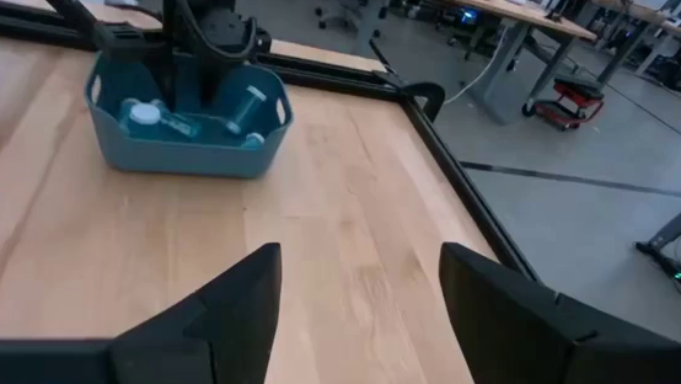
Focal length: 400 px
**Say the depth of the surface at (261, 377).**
Depth: 8.5 cm.

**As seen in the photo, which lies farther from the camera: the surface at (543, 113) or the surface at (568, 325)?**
I'd go with the surface at (543, 113).

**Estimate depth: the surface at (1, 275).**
It's roughly 28.5 cm from the lens.

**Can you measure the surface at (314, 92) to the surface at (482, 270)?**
Around 61.2 cm, point to point.

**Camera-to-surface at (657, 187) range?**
The depth is 311.7 cm.

